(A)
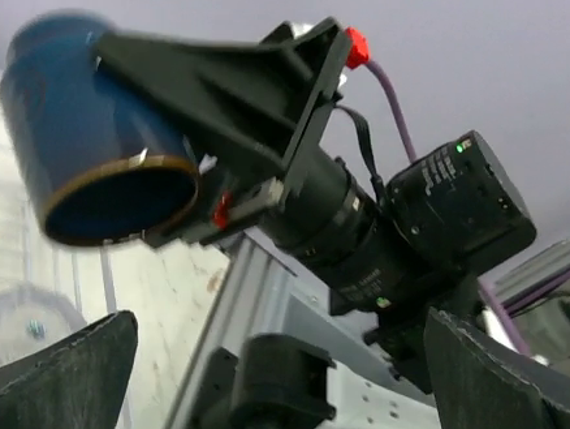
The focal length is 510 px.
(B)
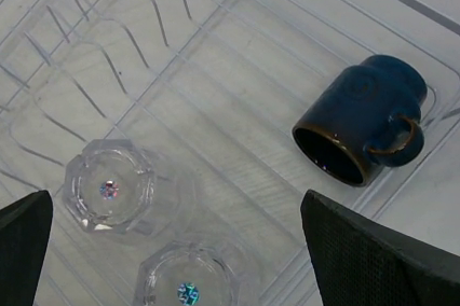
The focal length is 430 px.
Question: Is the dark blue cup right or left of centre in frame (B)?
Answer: Right

